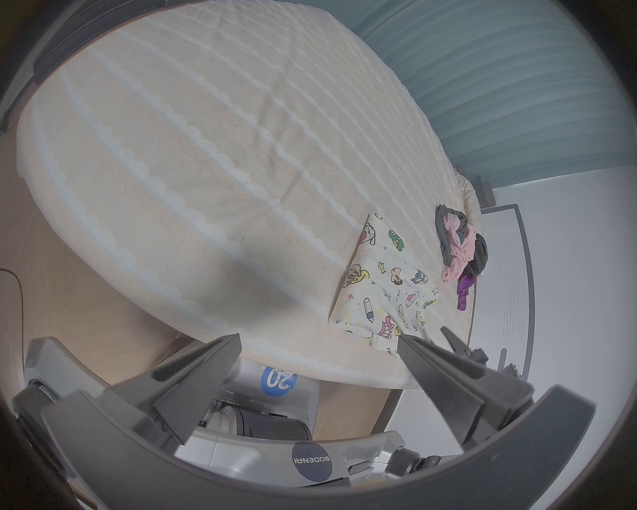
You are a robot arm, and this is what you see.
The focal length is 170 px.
- Say which is more distant from the camera: the point at (289, 105) or the point at (217, 223).
= point at (289, 105)
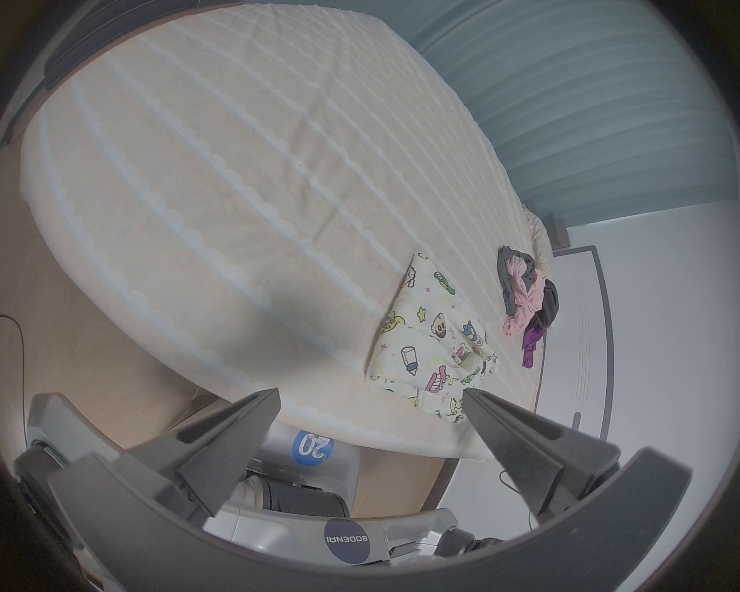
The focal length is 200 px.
- Say which is more distant from the camera: the point at (493, 298) or the point at (225, 175).
= point at (493, 298)
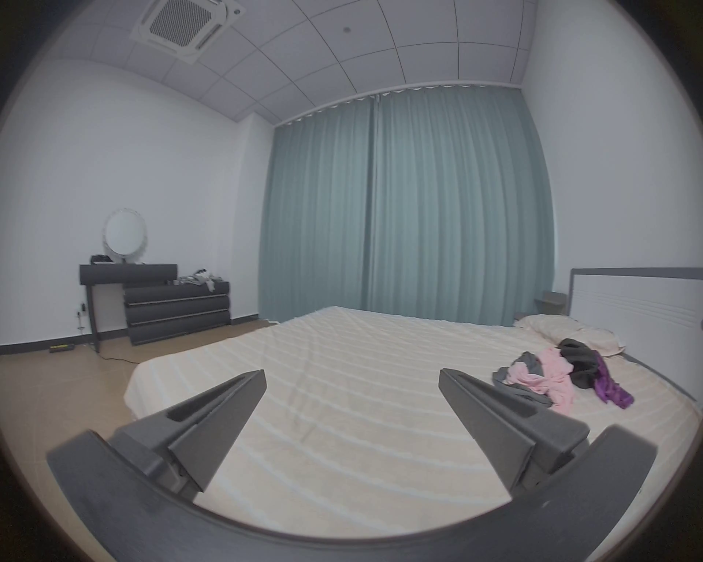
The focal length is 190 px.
- Say which is more distant from the camera: the point at (513, 299) or the point at (340, 221).
= point at (340, 221)
